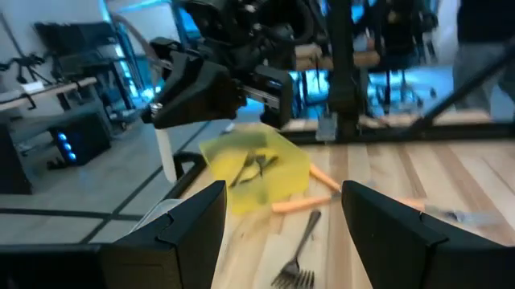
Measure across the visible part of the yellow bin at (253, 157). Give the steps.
Actual span ~ 20.4 cm
Opposite edges: (219, 179), (300, 149)
Span in pixels = sqrt((300 - 219)**2 + (179 - 149)**2) = 86 px
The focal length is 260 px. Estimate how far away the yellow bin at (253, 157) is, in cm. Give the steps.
Distance from the camera = focal length * actual span / span in pixels = 260 * 20.4 / 86 = 61.7 cm
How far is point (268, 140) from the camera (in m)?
0.704
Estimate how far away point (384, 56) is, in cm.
204.1
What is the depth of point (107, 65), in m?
3.646
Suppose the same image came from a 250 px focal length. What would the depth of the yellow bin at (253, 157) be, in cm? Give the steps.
Distance from the camera = focal length * actual span / span in pixels = 250 * 20.4 / 86 = 59.3 cm
